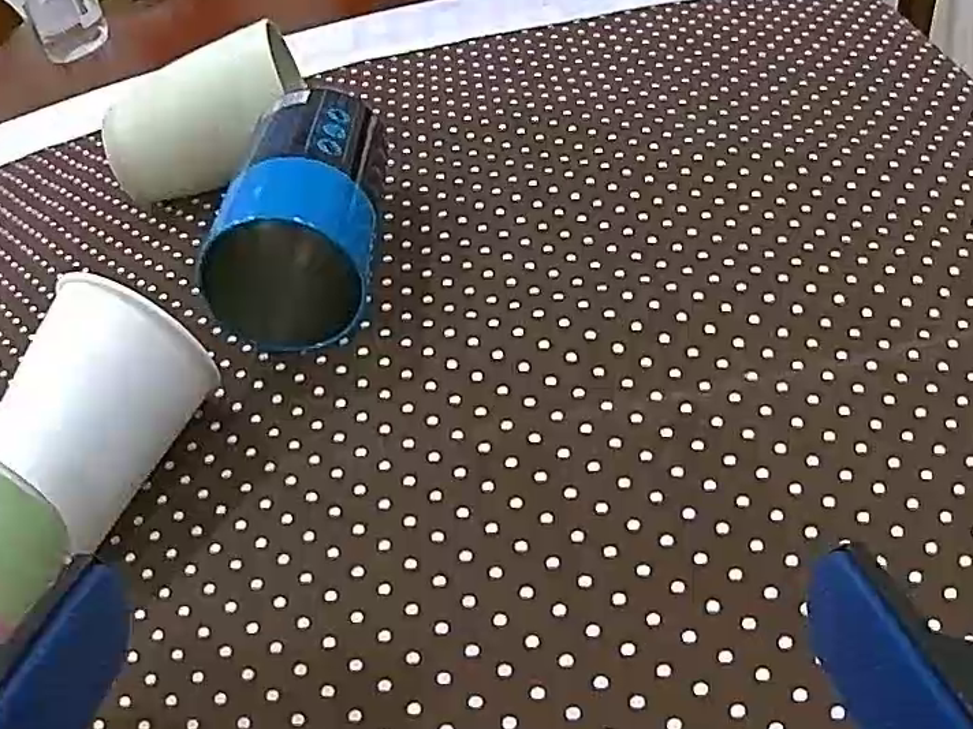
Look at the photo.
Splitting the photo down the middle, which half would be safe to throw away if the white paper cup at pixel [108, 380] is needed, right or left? Right
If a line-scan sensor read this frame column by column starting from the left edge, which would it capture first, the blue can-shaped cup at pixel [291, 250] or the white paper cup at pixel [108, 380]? The white paper cup
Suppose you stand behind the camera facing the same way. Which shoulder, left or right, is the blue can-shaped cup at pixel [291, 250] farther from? Right
